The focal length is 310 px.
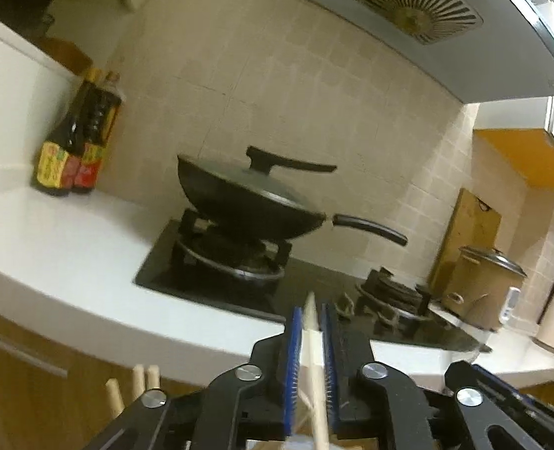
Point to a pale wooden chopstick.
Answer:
[322,411]

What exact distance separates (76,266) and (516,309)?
5.027ft

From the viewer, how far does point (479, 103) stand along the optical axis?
3.248ft

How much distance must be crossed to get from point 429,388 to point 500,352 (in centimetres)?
38.3

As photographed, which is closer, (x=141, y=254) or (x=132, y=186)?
(x=141, y=254)

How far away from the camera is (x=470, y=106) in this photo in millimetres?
978

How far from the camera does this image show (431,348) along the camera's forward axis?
18.13 inches

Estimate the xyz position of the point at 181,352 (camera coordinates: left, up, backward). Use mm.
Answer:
(94, -120, -265)

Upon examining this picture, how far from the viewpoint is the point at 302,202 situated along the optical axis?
1.689 ft

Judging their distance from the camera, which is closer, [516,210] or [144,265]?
[144,265]

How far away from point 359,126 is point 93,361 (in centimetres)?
89.9

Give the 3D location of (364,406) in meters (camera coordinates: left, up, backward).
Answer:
(-0.022, -0.048, -0.068)

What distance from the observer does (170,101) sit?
2.479 feet

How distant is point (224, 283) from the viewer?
443 mm

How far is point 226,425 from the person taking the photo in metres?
0.06

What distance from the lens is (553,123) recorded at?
65.6cm

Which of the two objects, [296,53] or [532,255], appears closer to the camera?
[296,53]

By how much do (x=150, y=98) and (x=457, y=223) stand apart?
3.726 feet
